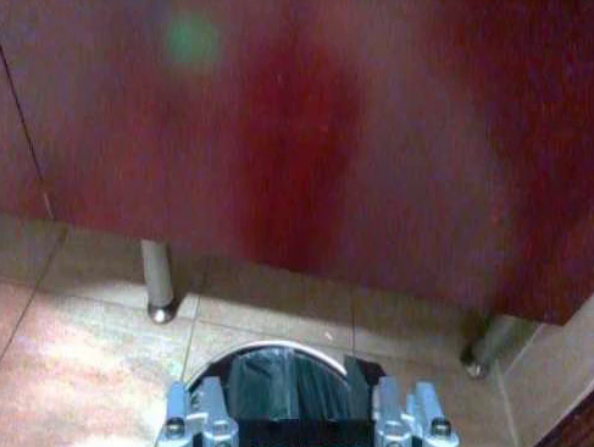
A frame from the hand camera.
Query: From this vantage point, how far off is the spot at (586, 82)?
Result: 0.406 m
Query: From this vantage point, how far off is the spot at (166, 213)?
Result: 0.538 m
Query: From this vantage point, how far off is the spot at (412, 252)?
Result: 0.545 m
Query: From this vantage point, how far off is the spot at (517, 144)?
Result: 0.447 m
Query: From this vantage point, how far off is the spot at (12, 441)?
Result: 0.587 m
